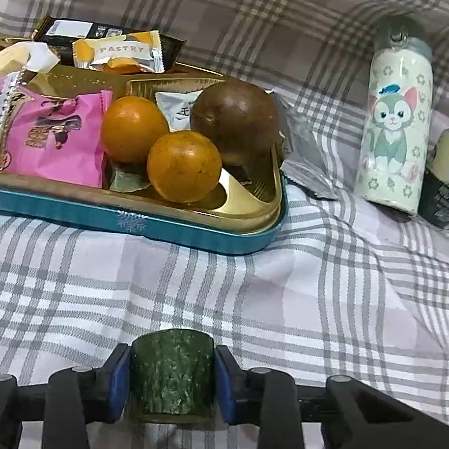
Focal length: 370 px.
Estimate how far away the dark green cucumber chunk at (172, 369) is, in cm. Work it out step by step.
Real size ≈ 3.7 cm
Opposite edges: (172, 328), (172, 424)
Size in the image = 424 − 328 = 96 px
Depth = focal length × real size / size in the image = 370 × 3.7 / 96 = 14.3 cm
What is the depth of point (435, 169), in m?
0.277
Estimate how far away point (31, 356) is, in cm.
15.2
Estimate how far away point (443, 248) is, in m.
0.271
